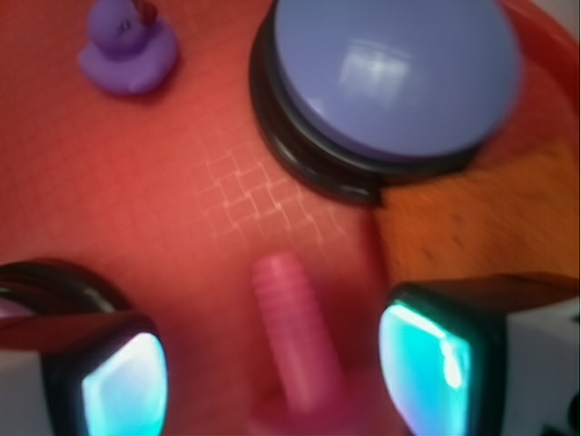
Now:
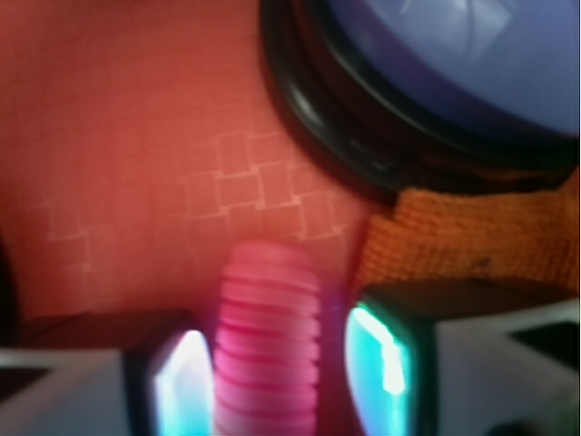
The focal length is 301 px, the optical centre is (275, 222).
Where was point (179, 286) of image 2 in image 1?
[238, 277]
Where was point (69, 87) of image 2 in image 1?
[128, 187]
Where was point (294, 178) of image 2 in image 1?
[279, 196]
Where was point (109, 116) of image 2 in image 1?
[161, 197]
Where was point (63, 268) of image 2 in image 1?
[167, 292]
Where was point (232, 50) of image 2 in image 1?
[219, 135]
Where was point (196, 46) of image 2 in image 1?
[197, 140]
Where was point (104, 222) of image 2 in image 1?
[183, 257]
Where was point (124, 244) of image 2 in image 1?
[199, 265]
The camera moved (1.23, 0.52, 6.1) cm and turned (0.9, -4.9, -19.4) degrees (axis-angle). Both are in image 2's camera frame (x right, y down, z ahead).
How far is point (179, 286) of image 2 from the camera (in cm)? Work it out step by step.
Match in image 1: (238, 277)
Lens distortion: small
With the camera's turn undone = (238, 277) rotated by (-0.9, 4.9, 19.4) degrees = (247, 270)
Shift in x = 247 − 179 = 68 px
Pixels from centre = 247 − 275 = -28 px
Depth = (focal length × move right − pixels from centre × move ahead) / shift = (301 × 1.23 − (-28) × 6.1) / 68 = (370.23 − (-170.8)) / 68 = 541.03 / 68 = 8.0 cm
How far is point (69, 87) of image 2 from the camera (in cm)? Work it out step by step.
Match in image 1: (128, 187)
Lens distortion: too large to triangulate
Depth by eye ≈ 8.2 cm
